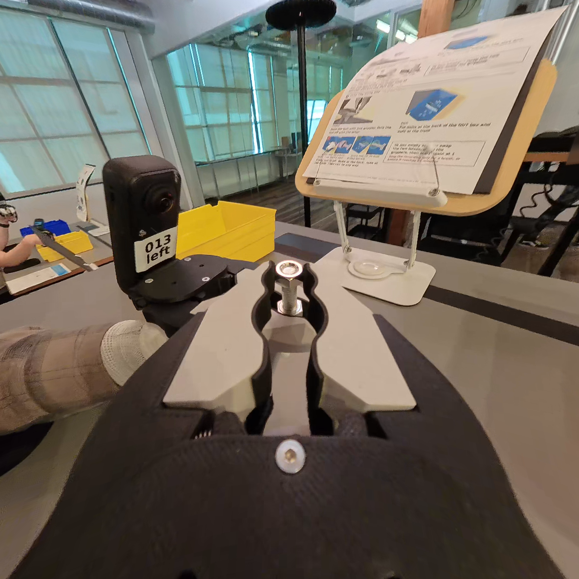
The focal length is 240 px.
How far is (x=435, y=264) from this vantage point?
1.690 feet

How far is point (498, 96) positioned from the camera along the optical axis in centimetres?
33.2

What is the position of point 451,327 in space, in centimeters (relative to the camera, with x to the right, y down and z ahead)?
(24.0, 5.6, 36.0)

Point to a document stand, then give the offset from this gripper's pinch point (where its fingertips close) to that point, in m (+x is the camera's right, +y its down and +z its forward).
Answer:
(432,131), offset (0.216, -0.224, 0.215)

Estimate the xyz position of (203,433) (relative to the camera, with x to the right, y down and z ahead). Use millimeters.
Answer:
(-21, 36, 61)

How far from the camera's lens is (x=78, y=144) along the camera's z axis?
12.781 feet

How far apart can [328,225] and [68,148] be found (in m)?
4.27

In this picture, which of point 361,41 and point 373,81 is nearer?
point 373,81

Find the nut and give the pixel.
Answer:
(289, 308)

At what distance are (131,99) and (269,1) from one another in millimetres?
3111

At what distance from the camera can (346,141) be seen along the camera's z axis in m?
0.45

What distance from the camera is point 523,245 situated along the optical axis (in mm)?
2829

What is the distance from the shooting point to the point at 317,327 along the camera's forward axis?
10.6 centimetres

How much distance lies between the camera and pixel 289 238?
694 mm

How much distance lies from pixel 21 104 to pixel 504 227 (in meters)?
5.82

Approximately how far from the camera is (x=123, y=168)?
0.470ft

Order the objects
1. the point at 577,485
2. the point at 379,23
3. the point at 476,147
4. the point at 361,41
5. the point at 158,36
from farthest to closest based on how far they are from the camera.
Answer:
the point at 158,36 → the point at 361,41 → the point at 379,23 → the point at 476,147 → the point at 577,485

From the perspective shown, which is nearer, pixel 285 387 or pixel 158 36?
pixel 285 387

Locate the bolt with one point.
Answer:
(289, 289)

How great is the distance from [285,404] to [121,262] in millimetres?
218
